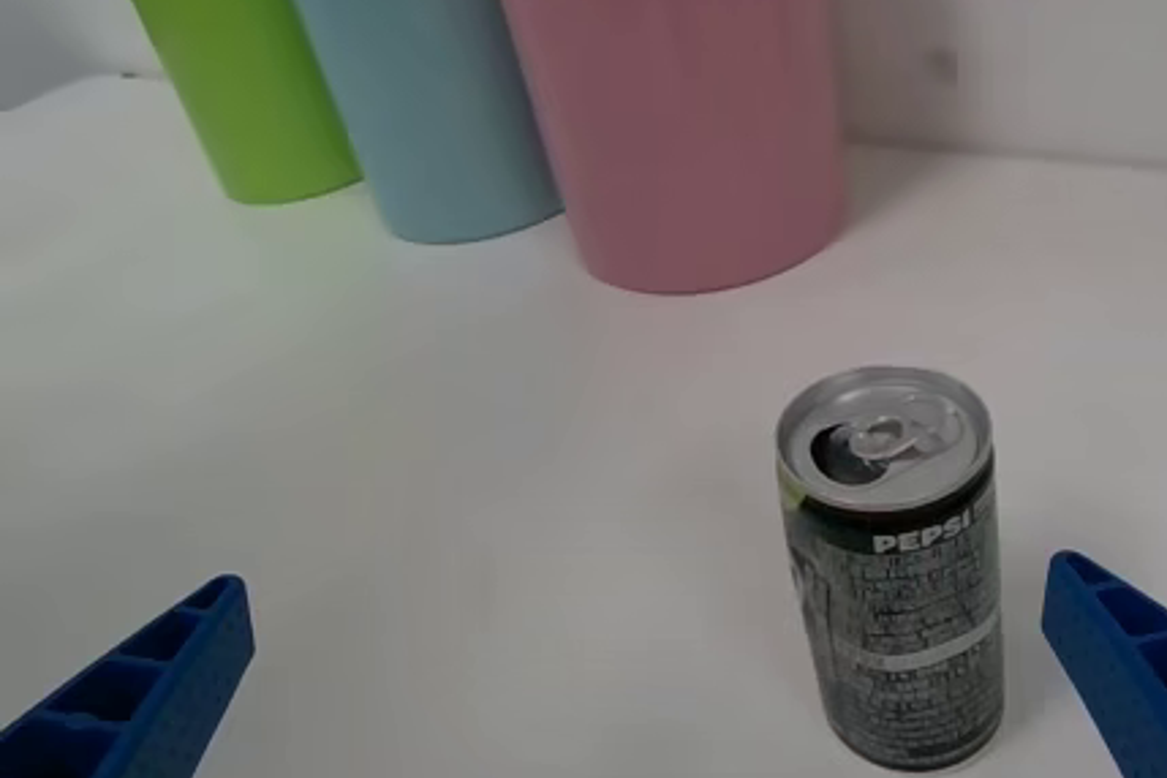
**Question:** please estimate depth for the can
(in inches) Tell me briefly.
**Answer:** I'd estimate 9.8 inches.

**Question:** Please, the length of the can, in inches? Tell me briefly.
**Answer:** 4.4 inches, roughly.

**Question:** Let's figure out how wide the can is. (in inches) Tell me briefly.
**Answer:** 2.0 inches or so.

